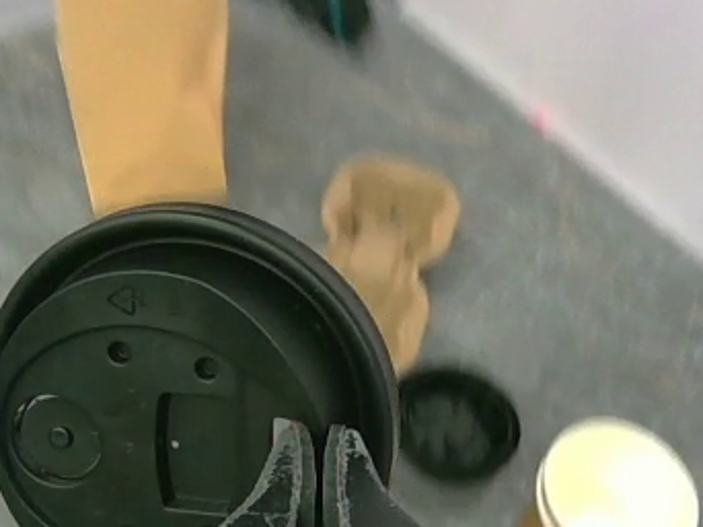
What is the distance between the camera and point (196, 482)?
It's roughly 15.1 cm from the lens.
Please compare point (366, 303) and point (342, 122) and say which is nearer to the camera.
Point (366, 303) is nearer the lens.
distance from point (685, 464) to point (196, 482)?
About 52.4 cm apart.
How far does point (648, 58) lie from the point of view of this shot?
Around 71.7 cm.
